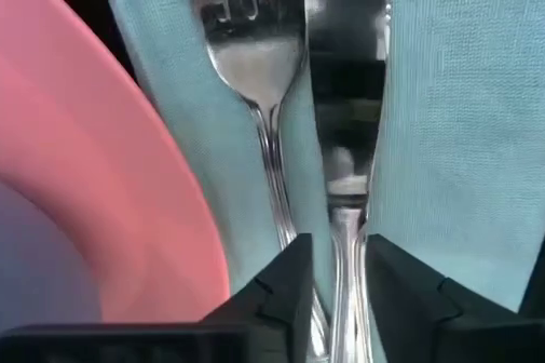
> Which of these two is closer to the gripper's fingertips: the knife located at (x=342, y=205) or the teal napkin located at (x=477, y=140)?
knife
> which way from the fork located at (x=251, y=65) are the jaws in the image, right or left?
right
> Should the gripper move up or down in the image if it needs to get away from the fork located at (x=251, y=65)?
down
